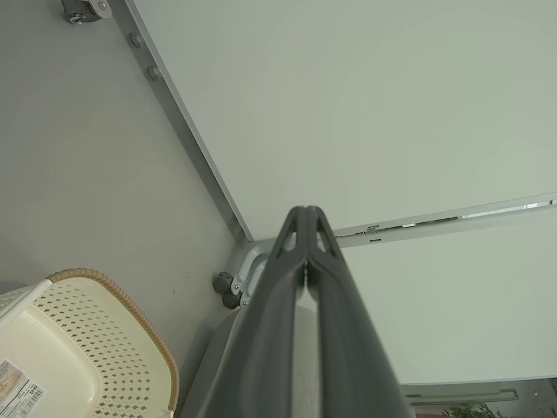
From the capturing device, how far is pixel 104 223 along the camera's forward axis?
58.1 cm

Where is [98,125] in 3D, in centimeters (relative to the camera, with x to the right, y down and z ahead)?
(-37.2, -17.4, 59.9)

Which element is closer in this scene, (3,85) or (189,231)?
(3,85)

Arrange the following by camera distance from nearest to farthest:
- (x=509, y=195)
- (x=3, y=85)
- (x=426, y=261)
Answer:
1. (x=3, y=85)
2. (x=509, y=195)
3. (x=426, y=261)

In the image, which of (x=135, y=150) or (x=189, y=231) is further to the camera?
(x=189, y=231)

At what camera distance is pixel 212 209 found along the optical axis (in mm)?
922

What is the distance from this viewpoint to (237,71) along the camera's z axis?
676 mm

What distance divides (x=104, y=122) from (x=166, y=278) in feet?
1.234

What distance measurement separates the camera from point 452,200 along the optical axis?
30.31 inches

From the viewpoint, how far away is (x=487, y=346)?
3.682 feet

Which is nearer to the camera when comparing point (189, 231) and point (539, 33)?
point (539, 33)

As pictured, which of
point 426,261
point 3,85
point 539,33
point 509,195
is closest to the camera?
point 3,85

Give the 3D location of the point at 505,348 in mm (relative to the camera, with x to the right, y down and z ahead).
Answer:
(942, 580, 1106)

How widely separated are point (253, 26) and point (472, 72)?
0.492 metres

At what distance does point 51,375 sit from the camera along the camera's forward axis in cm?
44.2

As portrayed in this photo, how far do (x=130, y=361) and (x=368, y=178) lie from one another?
26.36 inches

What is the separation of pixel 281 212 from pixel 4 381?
2.211 feet

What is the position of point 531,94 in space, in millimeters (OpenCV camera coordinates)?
(567, -257, 576)

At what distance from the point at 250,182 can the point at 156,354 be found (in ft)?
1.669

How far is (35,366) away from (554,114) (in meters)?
1.104

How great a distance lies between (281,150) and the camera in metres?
0.777

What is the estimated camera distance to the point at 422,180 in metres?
0.753

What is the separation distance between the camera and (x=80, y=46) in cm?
58.3
